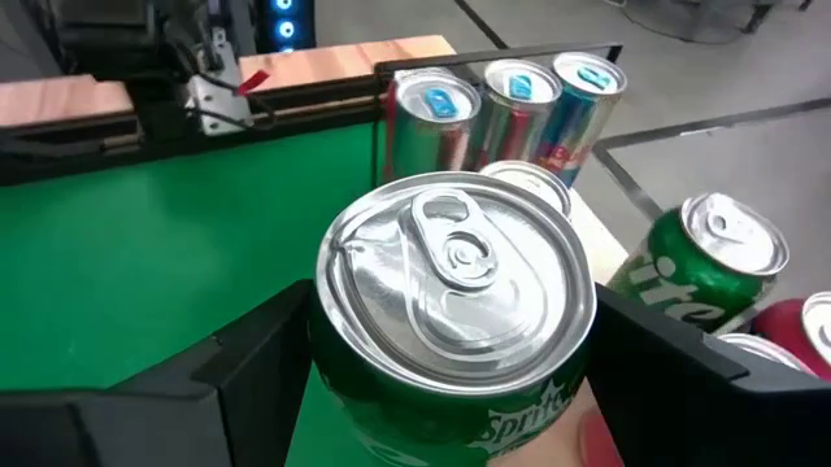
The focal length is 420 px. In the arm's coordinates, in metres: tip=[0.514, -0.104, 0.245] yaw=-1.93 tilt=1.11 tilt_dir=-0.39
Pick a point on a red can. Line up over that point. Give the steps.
Red can: pixel (792, 323)
Where the gripper would land: (453, 301)
Gap right in the picture ≈ 0.179 m
Gap up in the picture ≈ 0.044 m (measured in the arm's xy plane; from this camera angle, the point appears below the landing spot)
Picture right, in the arm's axes = (cos(yaw), sin(yaw)) = (cos(-1.93), sin(-1.93)) = (-0.352, -0.936)
Picture up, in the arm's axes = (-sin(yaw), cos(yaw)) = (0.936, -0.352)
Move = gap right · picture right + gap up · picture up = 0.179 · (-0.352, -0.936) + 0.044 · (0.936, -0.352) = (-0.022, -0.183) m
New position = tip + move = (0.514, -0.104) + (-0.022, -0.183) = (0.492, -0.287) m
Length of the move = √((-0.022)² + (-0.183)²) = 0.184 m
Already lined up (within 0.02 m)? 0.184 ≥ 0.02, so no
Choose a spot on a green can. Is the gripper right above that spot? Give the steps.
Green can: pixel (699, 271)
Where the gripper would land: (453, 301)
Gap right in the picture ≈ 0.148 m
Gap up in the picture ≈ 0.075 m
Picture right, in the arm's axes = (cos(yaw), sin(yaw)) = (cos(-1.93), sin(-1.93)) = (-0.352, -0.936)
Picture up, in the arm's axes = (-sin(yaw), cos(yaw)) = (0.936, -0.352)
Move = gap right · picture right + gap up · picture up = 0.148 · (-0.352, -0.936) + 0.075 · (0.936, -0.352) = (0.018, -0.165) m
New position = tip + move = (0.514, -0.104) + (0.018, -0.165) = (0.532, -0.269) m
Length of the move = √(0.018² + (-0.165)²) = 0.166 m
Lined up (within 0.02 m)? 0.166 ≥ 0.02, so no
